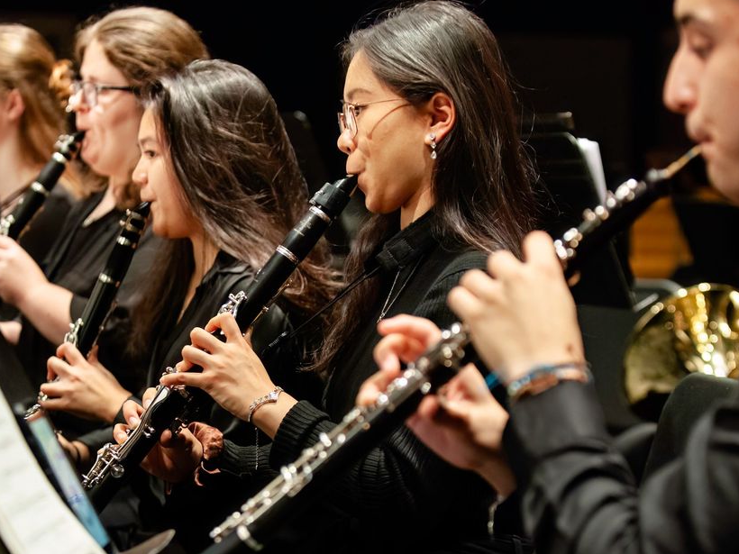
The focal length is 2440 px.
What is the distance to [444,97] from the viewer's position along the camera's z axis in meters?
3.84

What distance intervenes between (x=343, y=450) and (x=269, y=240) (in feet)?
6.85

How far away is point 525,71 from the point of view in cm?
484

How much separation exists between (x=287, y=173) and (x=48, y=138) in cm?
233

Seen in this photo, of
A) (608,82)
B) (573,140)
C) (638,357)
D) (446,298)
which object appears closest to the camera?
(446,298)

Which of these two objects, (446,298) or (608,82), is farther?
(608,82)

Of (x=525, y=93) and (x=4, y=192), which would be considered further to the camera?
(x=4, y=192)

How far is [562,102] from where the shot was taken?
22.4 feet

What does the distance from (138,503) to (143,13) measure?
132 centimetres

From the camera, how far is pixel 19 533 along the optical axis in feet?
7.46

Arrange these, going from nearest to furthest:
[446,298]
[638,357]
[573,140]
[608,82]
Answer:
[446,298], [573,140], [638,357], [608,82]

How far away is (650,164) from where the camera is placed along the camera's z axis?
34.9ft

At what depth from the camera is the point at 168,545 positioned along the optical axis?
107 inches

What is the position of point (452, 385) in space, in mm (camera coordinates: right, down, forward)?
(90, 118, 2638)

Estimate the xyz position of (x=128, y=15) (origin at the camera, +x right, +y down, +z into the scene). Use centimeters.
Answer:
(-57, -62, 575)

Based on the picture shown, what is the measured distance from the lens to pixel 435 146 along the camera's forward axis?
3.84m

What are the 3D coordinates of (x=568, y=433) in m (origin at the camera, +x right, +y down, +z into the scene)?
(0.18, 0.15, 2.27)

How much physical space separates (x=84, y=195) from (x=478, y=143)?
294 centimetres

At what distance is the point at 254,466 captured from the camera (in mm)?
4135

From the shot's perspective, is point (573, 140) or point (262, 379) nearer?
point (262, 379)

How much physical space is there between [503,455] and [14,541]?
1.93 feet

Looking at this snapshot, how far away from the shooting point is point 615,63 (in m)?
12.2

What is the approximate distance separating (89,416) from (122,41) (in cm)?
118
